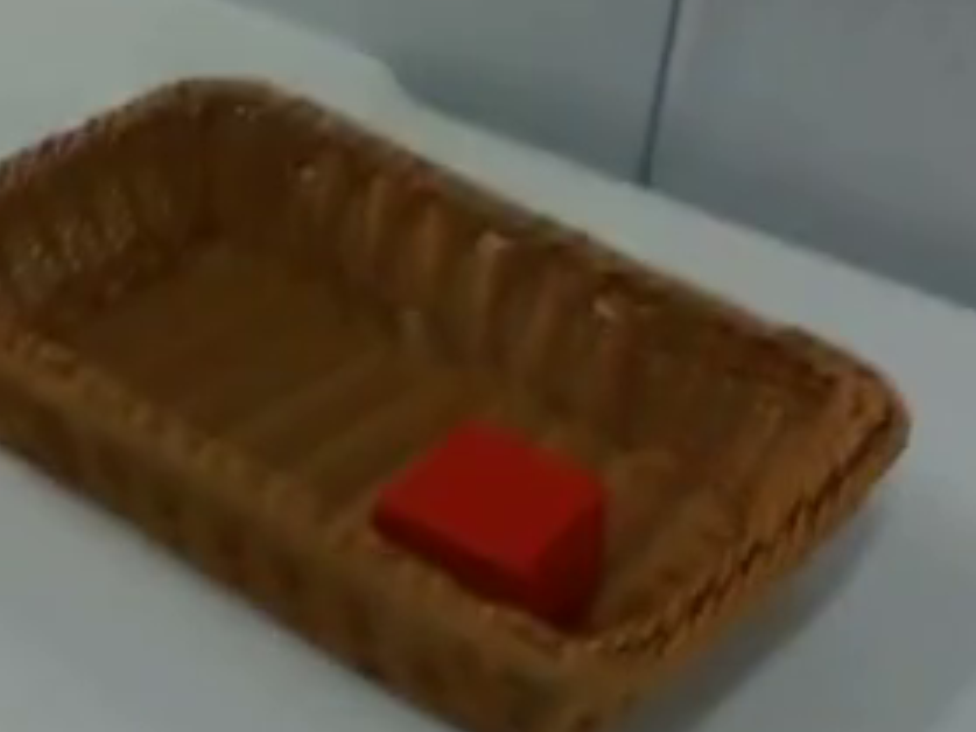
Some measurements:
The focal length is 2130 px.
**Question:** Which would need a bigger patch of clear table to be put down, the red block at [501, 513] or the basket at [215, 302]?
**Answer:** the basket

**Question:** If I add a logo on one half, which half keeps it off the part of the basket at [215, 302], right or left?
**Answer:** right

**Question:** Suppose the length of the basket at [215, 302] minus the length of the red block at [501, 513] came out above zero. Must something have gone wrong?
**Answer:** no

